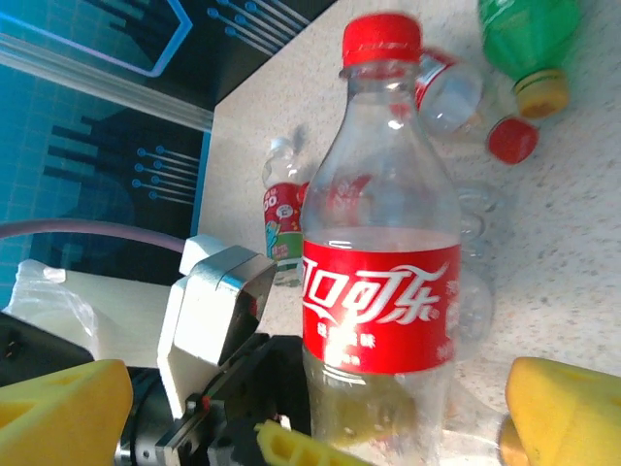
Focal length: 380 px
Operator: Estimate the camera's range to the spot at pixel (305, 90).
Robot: 57.1 centimeters
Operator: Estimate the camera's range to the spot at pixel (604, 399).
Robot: 6.9 centimeters
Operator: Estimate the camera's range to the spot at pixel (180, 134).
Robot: 91.5 centimeters
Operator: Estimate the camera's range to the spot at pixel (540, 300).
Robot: 26.3 centimeters
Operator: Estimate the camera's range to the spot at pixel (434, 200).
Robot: 13.4 centimeters
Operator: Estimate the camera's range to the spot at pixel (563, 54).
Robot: 25.5 centimeters
